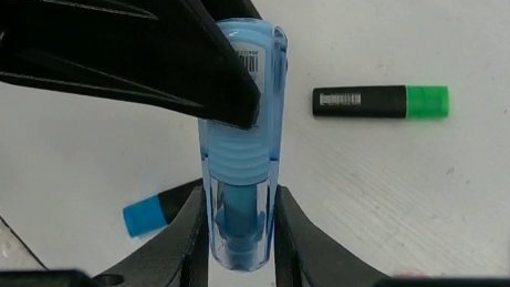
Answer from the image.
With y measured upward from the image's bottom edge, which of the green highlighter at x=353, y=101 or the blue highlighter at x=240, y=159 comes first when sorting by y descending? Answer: the green highlighter
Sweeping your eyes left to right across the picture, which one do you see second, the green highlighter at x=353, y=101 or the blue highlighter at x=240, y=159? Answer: the green highlighter
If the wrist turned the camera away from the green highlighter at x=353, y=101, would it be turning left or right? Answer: left
